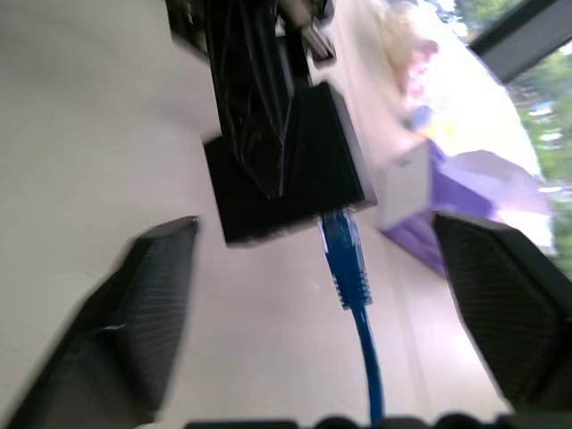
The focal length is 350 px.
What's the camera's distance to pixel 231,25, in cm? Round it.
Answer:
12cm
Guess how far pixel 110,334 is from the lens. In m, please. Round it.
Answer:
0.06m
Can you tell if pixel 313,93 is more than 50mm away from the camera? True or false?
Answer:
True
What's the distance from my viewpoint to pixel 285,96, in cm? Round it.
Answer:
12cm
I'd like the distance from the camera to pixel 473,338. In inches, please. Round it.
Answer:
3in
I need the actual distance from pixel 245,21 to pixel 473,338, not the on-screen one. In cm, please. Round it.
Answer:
11cm
